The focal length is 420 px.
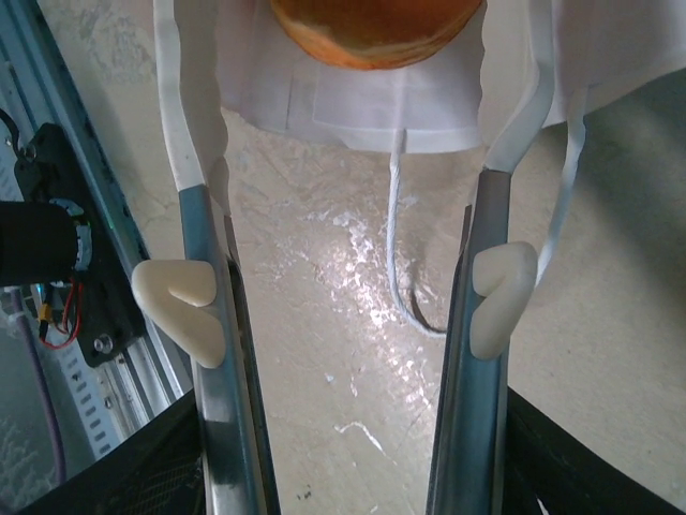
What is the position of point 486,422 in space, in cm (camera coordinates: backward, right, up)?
(-7.0, 2.4, -2.8)

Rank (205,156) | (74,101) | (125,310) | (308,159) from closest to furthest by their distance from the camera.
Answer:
(205,156) < (308,159) < (125,310) < (74,101)

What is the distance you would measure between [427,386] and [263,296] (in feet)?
0.362

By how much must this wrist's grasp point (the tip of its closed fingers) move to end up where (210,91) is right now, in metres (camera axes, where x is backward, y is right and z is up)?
(-0.002, -0.032, 0.071)

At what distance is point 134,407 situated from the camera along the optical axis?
32.1 centimetres

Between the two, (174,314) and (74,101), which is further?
(74,101)

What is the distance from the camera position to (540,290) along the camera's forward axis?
18.6cm

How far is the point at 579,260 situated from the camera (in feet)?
0.585

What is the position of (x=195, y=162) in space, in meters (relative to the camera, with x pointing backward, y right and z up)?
(-0.089, -0.031, 0.020)

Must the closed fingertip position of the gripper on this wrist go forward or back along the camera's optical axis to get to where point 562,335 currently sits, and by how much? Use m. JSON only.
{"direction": "forward", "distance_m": 0.087}

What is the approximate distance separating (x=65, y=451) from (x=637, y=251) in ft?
1.477

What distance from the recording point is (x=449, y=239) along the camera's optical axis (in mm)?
204

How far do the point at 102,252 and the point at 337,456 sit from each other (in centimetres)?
23.1

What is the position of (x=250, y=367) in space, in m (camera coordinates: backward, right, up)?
(-0.077, -0.017, -0.021)

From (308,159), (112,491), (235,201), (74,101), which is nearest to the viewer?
(112,491)

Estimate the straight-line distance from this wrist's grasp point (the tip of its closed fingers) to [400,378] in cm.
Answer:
13.0

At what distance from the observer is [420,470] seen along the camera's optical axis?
21.6 cm

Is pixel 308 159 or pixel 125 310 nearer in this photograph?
pixel 308 159

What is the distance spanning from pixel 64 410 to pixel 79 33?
31.7cm

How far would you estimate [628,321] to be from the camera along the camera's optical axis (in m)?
0.171

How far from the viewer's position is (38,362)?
0.376 meters

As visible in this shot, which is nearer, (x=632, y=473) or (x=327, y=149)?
(x=632, y=473)

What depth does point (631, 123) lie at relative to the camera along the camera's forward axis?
168 mm

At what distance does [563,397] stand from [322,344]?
0.404 feet

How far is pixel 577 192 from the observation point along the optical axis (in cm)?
17.8

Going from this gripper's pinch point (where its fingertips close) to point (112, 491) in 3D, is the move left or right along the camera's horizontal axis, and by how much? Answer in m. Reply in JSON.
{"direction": "left", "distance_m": 0.033}

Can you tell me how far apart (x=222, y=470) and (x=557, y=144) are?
7.04 inches
